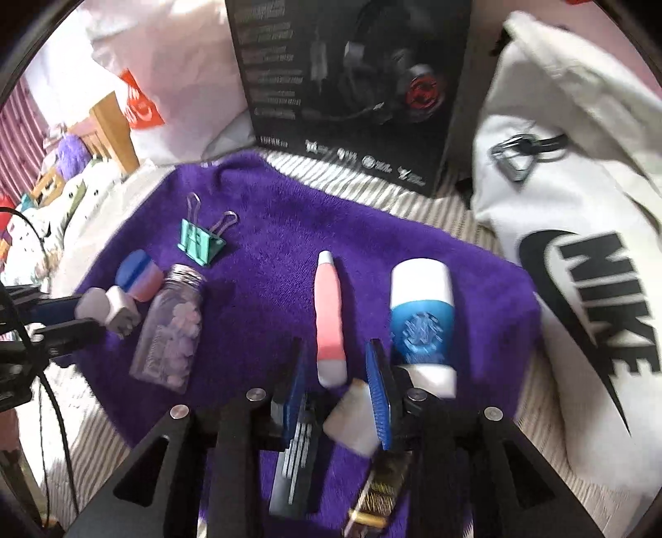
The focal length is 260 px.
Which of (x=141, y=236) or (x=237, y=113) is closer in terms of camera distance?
(x=141, y=236)

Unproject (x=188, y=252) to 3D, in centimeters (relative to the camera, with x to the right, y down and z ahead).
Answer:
(-12.4, -2.4, 18.6)

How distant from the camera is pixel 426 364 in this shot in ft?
0.35

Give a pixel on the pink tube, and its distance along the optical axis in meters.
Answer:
[329, 315], 0.147 meters

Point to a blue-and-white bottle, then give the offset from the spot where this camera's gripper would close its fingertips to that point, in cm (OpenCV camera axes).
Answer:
[422, 315], offset (4.2, -2.0, -0.9)

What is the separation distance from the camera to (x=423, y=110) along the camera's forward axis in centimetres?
14.8

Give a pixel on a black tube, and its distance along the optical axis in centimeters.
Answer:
(294,464), 10.7 centimeters

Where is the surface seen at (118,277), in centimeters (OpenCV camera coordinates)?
(-17.0, -0.3, 14.4)

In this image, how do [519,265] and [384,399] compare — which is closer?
[384,399]

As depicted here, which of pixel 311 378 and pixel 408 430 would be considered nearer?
pixel 408 430

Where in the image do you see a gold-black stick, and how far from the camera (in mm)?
(377, 493), 98 mm

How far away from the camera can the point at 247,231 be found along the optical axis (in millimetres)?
195

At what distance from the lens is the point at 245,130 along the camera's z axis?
0.817ft

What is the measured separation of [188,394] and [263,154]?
25.4cm

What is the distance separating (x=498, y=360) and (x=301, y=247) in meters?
0.15

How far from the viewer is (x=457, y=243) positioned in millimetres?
142

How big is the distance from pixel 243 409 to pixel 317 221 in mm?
136

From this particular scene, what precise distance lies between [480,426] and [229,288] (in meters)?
0.17

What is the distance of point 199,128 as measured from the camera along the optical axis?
0.709 feet

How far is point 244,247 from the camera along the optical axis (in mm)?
188

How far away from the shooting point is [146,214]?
19.0 centimetres
